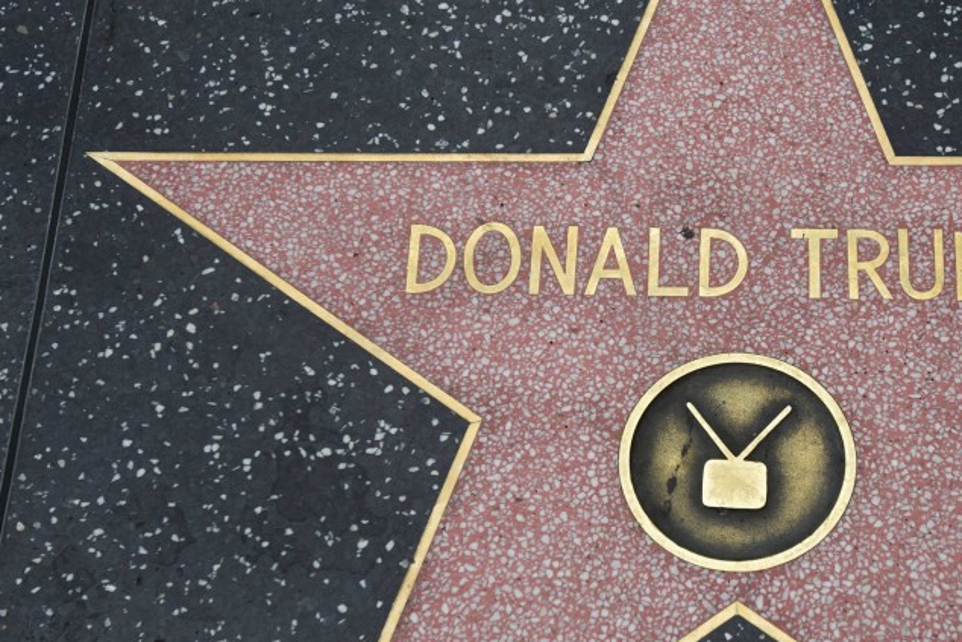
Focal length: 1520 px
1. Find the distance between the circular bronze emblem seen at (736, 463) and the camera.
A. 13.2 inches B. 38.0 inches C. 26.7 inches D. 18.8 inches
B
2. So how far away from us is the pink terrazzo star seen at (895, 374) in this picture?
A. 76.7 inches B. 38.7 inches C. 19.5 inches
B
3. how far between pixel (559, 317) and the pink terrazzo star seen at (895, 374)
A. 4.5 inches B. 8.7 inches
B
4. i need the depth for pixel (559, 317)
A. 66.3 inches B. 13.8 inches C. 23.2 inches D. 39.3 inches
D
